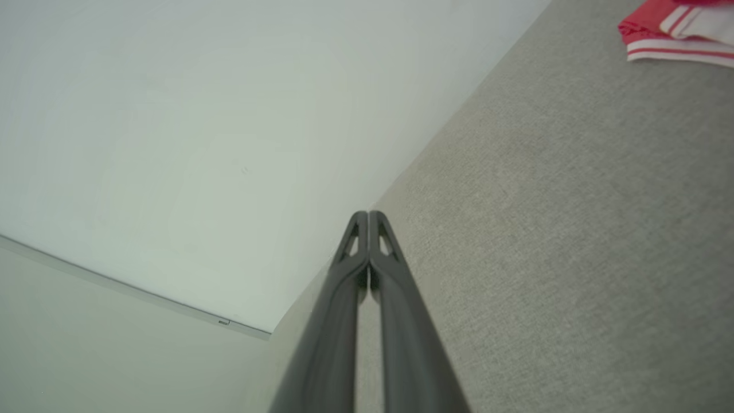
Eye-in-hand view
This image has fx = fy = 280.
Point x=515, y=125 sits 25 centimeters from the camera.
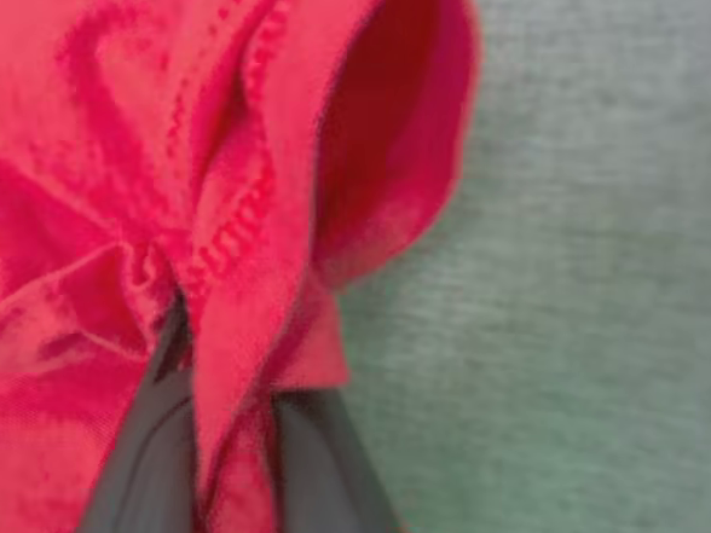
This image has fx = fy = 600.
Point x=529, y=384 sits 10 centimeters from the camera.
